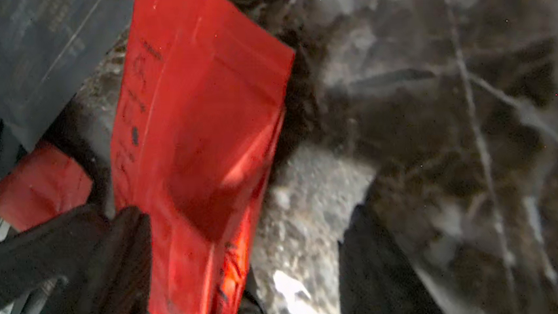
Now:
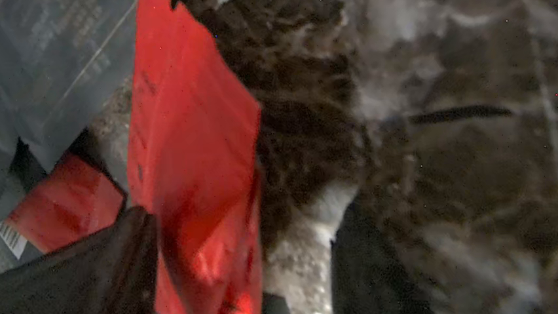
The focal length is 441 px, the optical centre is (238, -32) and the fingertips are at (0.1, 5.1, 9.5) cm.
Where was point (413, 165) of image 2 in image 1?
[355, 127]
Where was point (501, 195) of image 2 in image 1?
[427, 148]
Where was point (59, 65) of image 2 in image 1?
[38, 50]
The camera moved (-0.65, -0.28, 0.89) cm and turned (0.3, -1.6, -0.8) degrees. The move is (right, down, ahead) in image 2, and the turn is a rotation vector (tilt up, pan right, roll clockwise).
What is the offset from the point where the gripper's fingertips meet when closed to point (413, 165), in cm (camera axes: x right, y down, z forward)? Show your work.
Same point in image 1: (355, 127)
Lens distortion: small
Without the rotation = (355, 127) rotated by (-0.3, 1.6, 0.8) degrees = (366, 133)
Disparity in x = 366 - 413 = -47 px
Pixels from centre = 366 - 238 = 128 px
Depth = (focal length × move right - pixels from centre × move ahead) / disparity = (441 × (-0.65) - 128 × 0.89) / (-47) = (-286.65 - 113.92) / (-47) = -400.57 / (-47) = 8.5 cm
Right of the camera ≈ 3.4 cm
Down from the camera ≈ 3.5 cm
Offset = (right, down, depth) - fingertips = (3.4, 3.5, 8.5) - (0.1, 5.1, 9.5) = (3.3, -1.6, -1.0) cm
Is that point where the fingertips would close? no
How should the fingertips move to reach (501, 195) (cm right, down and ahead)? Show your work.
Same point in image 1: (427, 148)
Lens distortion: small
Without the rotation = (427, 148) rotated by (-0.3, 1.6, 0.8) degrees = (440, 156)
Disparity in x = 440 - 501 = -61 px
Pixels from centre = 440 - 238 = 202 px
Depth = (focal length × move right - pixels from centre × move ahead) / disparity = (441 × (-0.65) - 202 × 0.89) / (-61) = (-286.65 - 179.78) / (-61) = -466.43 / (-61) = 7.6 cm
Right of the camera ≈ 4.6 cm
Down from the camera ≈ 3.7 cm
Offset = (right, down, depth) - fingertips = (4.6, 3.7, 7.6) - (0.1, 5.1, 9.5) = (4.5, -1.4, -1.9) cm
Is that point where the fingertips would close? no
